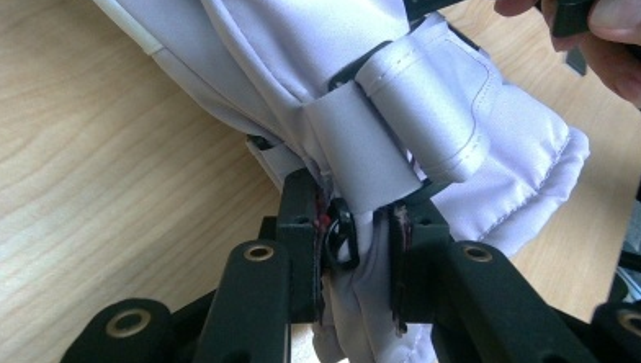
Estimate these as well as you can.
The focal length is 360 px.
### Pick the farther one: the spot at column 434, row 275 or the spot at column 26, row 200. Tell me briefly.
Looks like the spot at column 26, row 200.

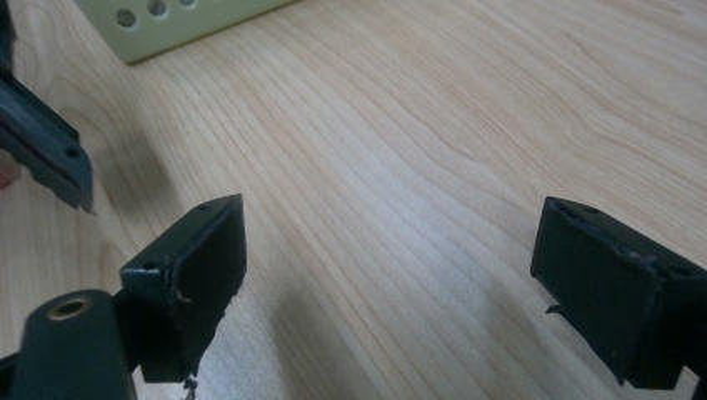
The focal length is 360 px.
### Pick the farther one: the spot at column 170, row 167 or the spot at column 634, row 319. Tell me briefly.
Looks like the spot at column 170, row 167.

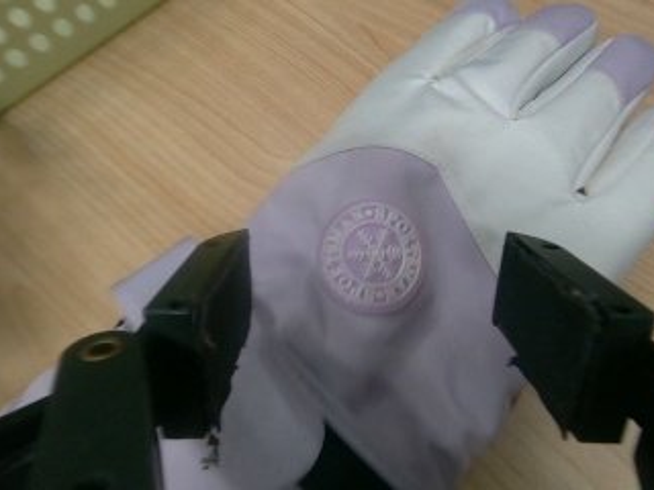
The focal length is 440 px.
### Pick the farther one: the spot at column 509, row 35 or the spot at column 597, row 278. Tell me briefly.
Looks like the spot at column 509, row 35.

